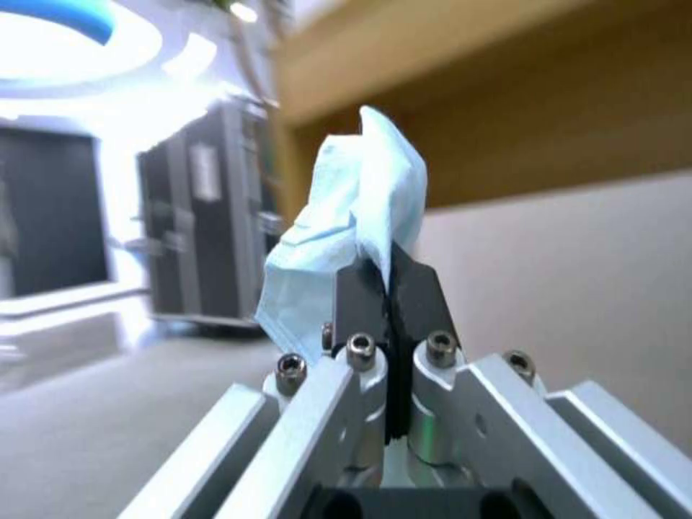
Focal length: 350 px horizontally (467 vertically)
What's the camera's distance to the spot at [137, 468], in meters?
1.17
Camera-to-spot at [244, 283] range, in meters?
2.37
How far is the spot at [595, 213] located from the spot at [568, 285], in meters?
0.14
Relative to the camera, is the spot at [187, 405] nearer than the spot at [568, 285]?
No.
What is the distance between the spot at [137, 468] and the spot at [225, 303], measured point to point, in meters?
1.33
